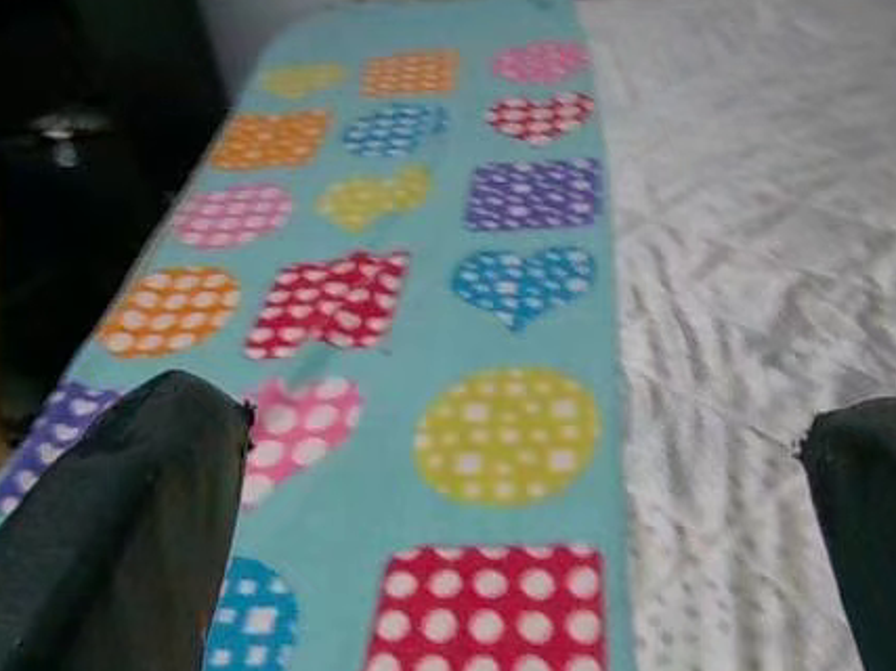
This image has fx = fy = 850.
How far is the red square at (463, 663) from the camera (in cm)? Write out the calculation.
True span ~ 13.1 cm
Endpoints: (366, 663), (605, 663)
Span in the image = 605 - 366 = 239 px
Depth = focal length * true span / span in the image = 850 * 13.1 / 239 = 46.6 cm
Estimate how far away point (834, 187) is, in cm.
78.4
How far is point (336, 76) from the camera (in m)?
1.128
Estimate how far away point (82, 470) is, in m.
0.071
